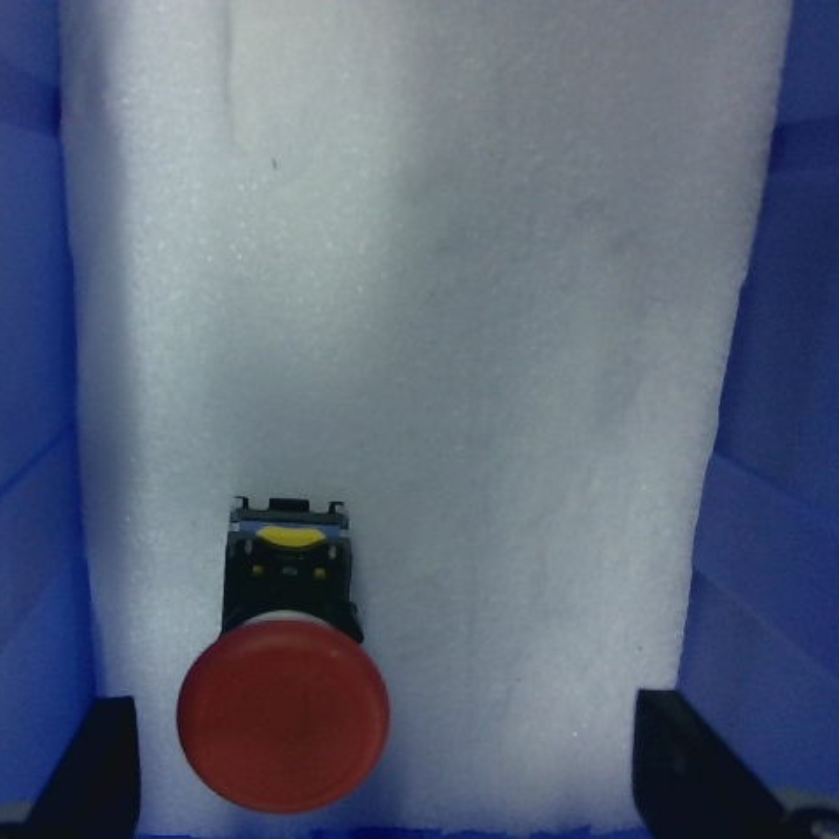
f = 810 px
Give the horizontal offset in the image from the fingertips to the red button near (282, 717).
0.7 inches to the left
